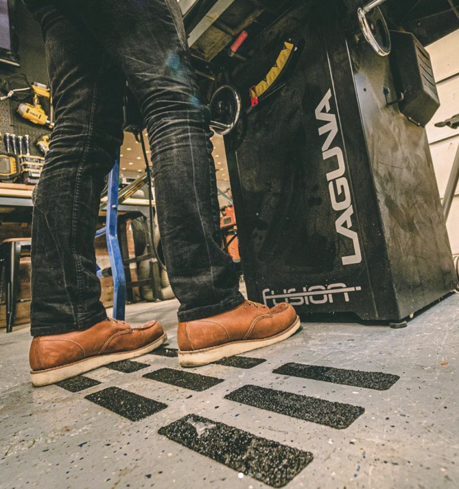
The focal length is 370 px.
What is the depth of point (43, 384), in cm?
70.6
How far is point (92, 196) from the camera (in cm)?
77.7
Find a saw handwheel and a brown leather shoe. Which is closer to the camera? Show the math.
Saw handwheel: at (225, 110), depth ≈ 105.2 cm
Brown leather shoe: at (90, 349), depth ≈ 74.5 cm
Compare the depths: 74.5 < 105.2
Answer: brown leather shoe
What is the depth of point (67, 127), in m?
0.76
